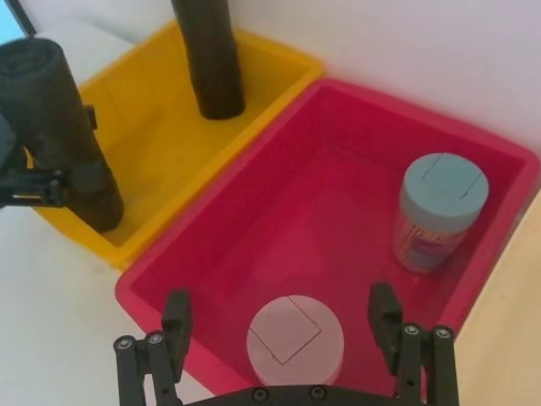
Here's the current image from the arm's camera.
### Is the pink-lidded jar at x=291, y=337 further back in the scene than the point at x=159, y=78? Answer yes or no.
no

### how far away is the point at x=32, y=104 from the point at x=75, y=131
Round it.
Best guess: 0.03m.

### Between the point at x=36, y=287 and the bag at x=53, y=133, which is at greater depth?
The farther one is the point at x=36, y=287.

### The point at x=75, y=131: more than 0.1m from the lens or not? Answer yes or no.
yes

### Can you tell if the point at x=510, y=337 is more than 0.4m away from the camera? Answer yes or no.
no

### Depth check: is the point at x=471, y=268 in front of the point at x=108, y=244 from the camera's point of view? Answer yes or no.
yes

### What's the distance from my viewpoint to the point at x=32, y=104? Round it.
0.24m.

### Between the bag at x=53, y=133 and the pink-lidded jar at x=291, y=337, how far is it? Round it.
I'd say 0.19m.

